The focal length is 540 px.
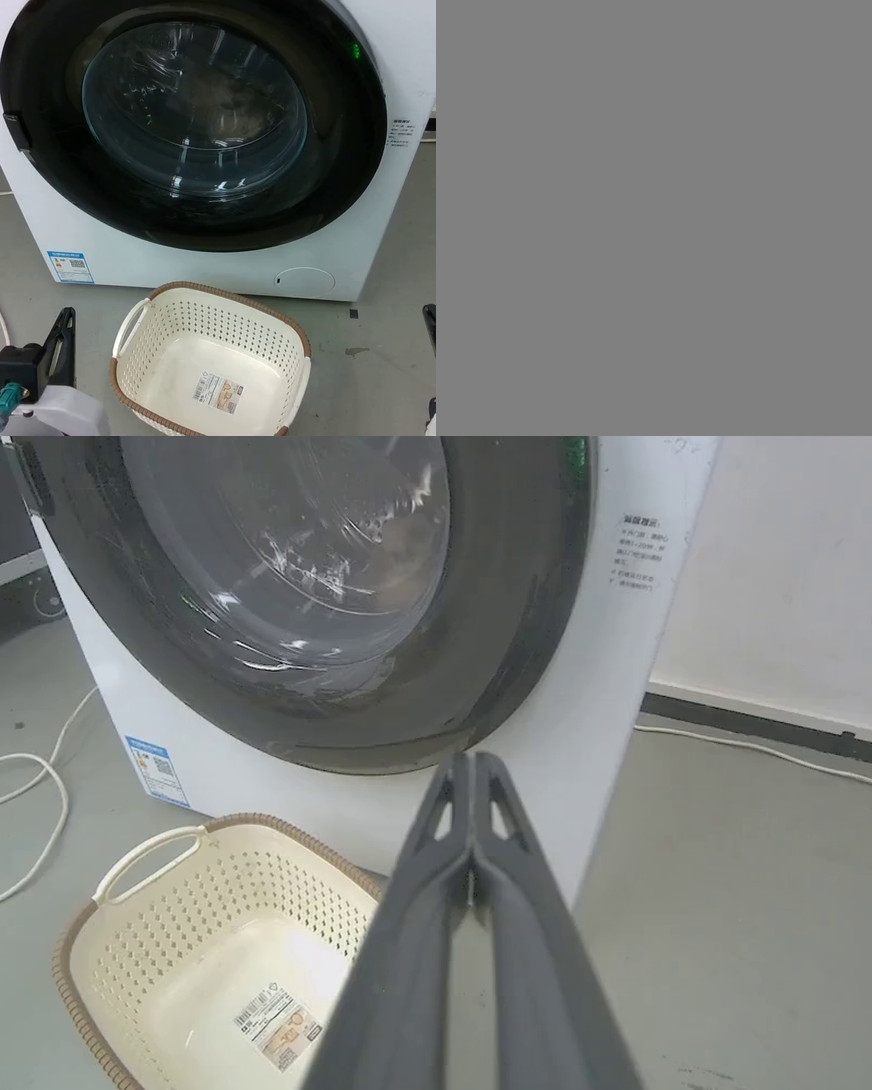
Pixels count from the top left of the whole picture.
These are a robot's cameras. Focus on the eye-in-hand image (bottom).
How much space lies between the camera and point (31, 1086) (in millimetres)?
524

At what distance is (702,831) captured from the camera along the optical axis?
0.778m

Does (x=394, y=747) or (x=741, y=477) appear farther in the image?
(x=741, y=477)

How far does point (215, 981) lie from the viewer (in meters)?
0.601

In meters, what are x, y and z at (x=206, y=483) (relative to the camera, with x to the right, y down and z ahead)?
(-0.207, -0.250, 0.469)

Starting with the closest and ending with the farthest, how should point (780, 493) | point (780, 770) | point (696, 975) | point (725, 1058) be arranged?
point (725, 1058) → point (696, 975) → point (780, 493) → point (780, 770)

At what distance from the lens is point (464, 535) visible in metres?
0.331

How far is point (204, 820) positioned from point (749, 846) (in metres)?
0.785

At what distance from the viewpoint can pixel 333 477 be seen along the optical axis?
421 mm

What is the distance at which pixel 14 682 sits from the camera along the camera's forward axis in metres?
1.050

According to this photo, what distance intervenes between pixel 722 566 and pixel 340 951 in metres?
0.773

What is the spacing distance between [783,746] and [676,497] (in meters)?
0.783

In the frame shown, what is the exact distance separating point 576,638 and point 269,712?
288 mm

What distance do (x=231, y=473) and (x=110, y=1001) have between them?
1.621 feet

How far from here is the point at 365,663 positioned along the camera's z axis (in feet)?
1.472

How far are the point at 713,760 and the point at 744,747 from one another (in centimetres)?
7.9

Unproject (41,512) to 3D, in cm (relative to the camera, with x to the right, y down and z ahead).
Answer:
(-34.4, -21.8, 45.4)

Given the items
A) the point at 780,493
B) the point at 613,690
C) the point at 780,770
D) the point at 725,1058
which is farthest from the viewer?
the point at 780,770

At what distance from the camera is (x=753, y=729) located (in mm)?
923

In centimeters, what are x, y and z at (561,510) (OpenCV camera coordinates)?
(6.8, -13.8, 28.2)

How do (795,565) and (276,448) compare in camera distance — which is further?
(795,565)

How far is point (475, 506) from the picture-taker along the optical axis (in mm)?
317
